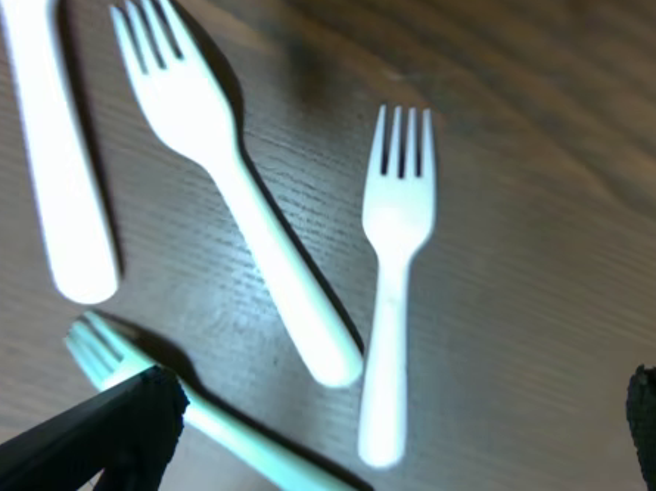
the pale fork @ (112, 360) left-right relation to gripper - Left.
